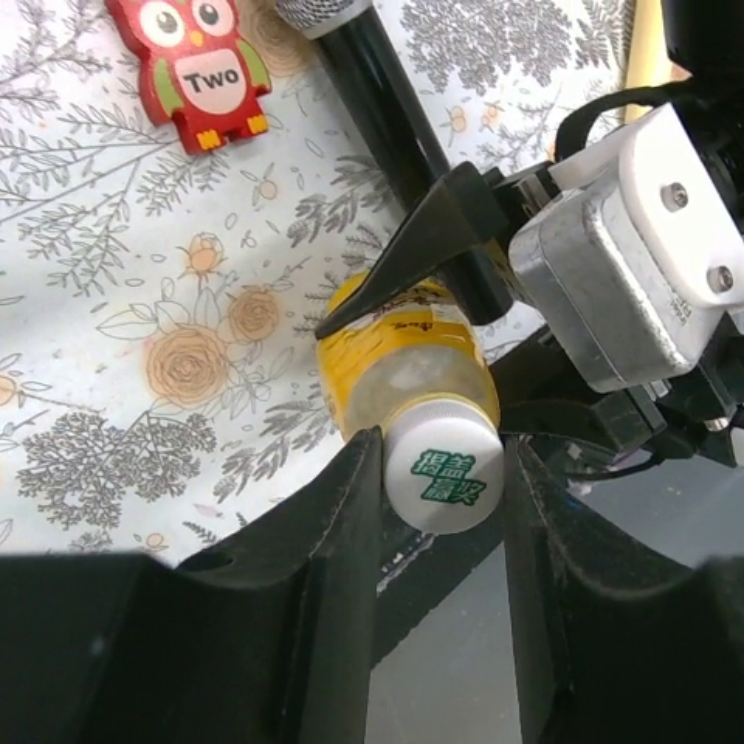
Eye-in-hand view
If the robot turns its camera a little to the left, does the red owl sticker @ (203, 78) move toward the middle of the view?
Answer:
yes
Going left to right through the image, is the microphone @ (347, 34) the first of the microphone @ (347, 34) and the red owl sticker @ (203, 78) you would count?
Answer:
no
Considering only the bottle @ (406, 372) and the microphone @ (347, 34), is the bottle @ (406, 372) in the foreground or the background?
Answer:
the foreground
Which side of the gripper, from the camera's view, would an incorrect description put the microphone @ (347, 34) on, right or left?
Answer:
right
